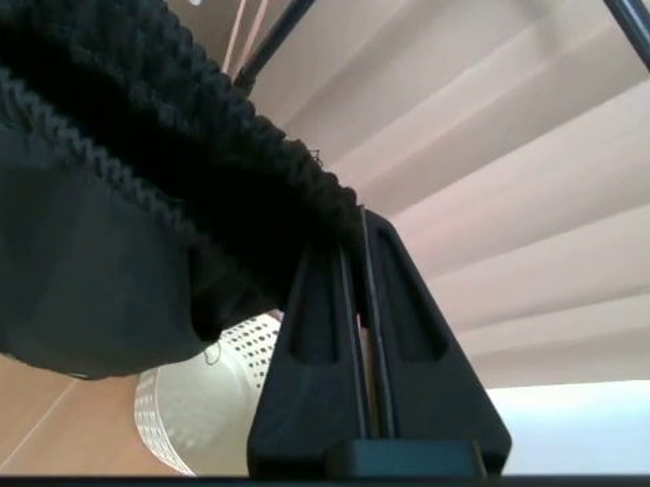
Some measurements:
I'd like the distance from the camera to the spot at x=624, y=391. I need it in cm. A rough figure will do. Just the number.
=> 91
What distance separates the spot at x=531, y=141 from the camera (cm)? A rough figure will do. Just the number.
=> 68
For the spot at x=52, y=445 and the spot at x=540, y=137, whose distance to the camera is larger?
=> spot at x=52, y=445
Range to the spot at x=401, y=190 (cm)? A rough figure will do. Just the number.
=> 87
I want to know how far the spot at x=401, y=190 is from the spot at x=531, y=141. I need it in cm. A rough figure will do. Just the number.
=> 26
